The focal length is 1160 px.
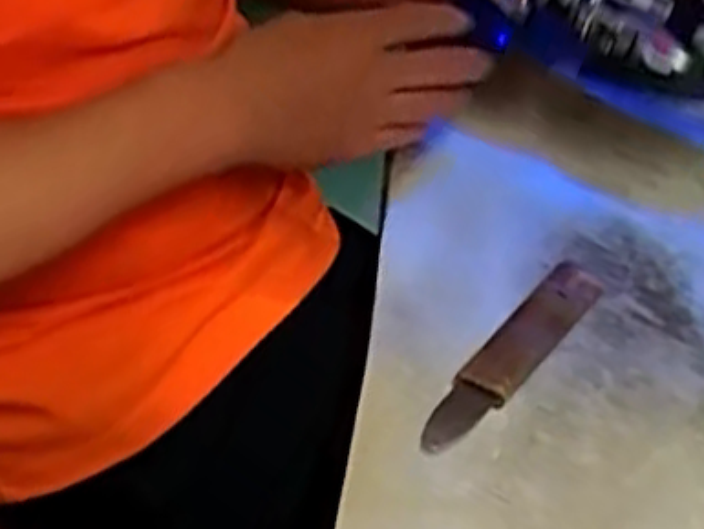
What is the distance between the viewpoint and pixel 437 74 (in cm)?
66.9

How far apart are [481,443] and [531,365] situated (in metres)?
0.06

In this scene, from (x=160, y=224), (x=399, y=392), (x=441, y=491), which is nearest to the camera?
(x=441, y=491)

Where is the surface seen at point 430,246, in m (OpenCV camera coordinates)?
(0.046, -0.011, 0.686)

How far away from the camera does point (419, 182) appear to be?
0.72 m

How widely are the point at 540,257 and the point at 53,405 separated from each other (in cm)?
29.4

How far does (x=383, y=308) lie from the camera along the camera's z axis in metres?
0.64

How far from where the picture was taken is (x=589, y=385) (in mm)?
594

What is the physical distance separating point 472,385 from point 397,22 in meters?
0.23

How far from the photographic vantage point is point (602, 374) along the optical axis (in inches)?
23.74

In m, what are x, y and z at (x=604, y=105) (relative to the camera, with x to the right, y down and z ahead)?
(0.168, -0.106, 0.775)

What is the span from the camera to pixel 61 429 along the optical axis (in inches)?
26.76

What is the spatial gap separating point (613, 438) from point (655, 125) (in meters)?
0.31

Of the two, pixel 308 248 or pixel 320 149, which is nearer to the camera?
pixel 320 149

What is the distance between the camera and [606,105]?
2.536 feet

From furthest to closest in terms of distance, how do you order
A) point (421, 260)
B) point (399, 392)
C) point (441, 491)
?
point (421, 260) > point (399, 392) > point (441, 491)

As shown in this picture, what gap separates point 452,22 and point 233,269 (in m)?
0.20

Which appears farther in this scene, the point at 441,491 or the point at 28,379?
the point at 28,379

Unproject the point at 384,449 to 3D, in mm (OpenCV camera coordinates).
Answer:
(16, 87, 546)

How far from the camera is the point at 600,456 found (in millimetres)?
554

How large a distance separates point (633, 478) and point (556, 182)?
0.754ft

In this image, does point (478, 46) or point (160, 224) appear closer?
point (478, 46)

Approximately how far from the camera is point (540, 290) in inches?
25.23
